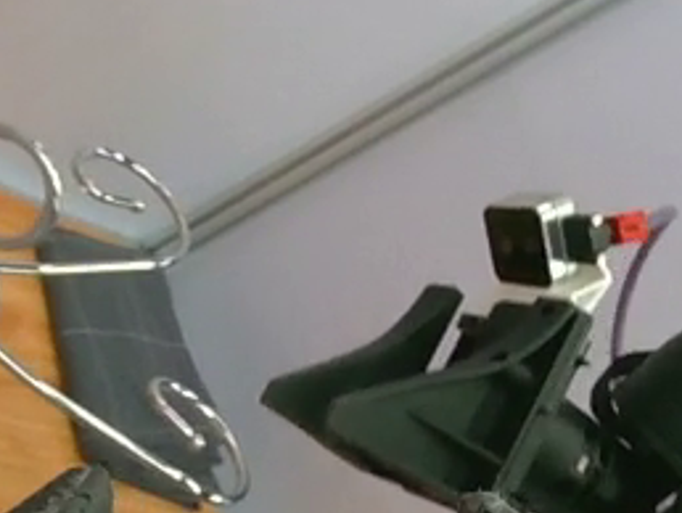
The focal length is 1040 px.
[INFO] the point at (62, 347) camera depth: 88cm
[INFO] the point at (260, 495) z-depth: 103cm
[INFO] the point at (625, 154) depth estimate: 97cm
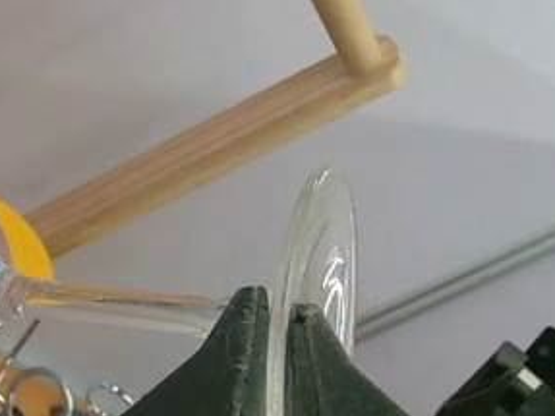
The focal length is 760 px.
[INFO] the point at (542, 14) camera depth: 79cm
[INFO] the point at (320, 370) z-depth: 10cm
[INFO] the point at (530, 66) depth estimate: 84cm
